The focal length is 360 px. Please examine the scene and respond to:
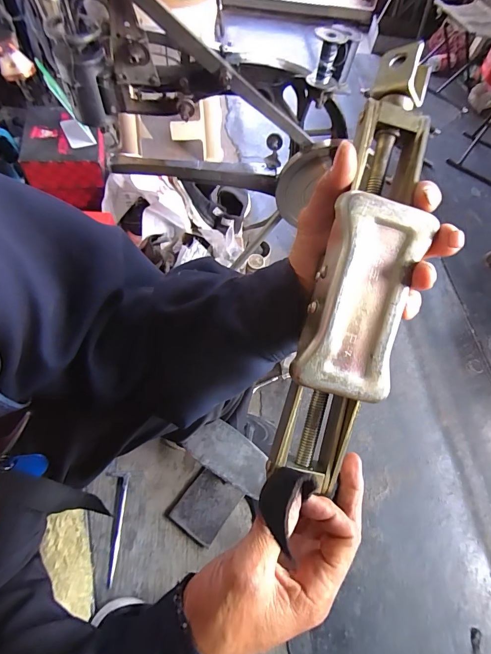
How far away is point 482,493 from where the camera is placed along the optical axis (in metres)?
0.767

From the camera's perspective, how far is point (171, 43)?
1.307 ft

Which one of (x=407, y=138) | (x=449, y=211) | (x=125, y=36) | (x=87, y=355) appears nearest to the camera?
(x=407, y=138)

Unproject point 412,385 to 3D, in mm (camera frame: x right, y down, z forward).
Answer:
(408, 141, 861)

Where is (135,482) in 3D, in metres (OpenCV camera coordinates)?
(-0.210, 0.298, 0.714)

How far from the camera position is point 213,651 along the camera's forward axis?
0.695ft

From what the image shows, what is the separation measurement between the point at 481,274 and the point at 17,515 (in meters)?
1.152

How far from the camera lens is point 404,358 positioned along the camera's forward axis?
0.886 m

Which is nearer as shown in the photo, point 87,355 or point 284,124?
point 87,355

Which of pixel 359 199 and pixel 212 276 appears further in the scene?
pixel 212 276

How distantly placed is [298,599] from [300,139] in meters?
0.503

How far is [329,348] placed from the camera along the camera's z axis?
0.216 m

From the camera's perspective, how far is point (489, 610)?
672mm

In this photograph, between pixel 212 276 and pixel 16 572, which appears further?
pixel 16 572

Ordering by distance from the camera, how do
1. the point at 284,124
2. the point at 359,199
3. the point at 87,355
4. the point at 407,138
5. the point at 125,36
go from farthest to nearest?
the point at 284,124 → the point at 125,36 → the point at 87,355 → the point at 407,138 → the point at 359,199

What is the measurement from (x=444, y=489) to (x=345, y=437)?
68.6 centimetres

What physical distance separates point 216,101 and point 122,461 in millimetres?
921

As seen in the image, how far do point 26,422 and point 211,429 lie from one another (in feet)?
0.647

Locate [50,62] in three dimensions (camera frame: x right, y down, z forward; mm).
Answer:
(-447, -613, 825)

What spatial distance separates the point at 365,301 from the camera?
215 millimetres

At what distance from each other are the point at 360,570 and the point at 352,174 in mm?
762

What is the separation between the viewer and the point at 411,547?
2.358 ft

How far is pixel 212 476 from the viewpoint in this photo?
74.7 centimetres
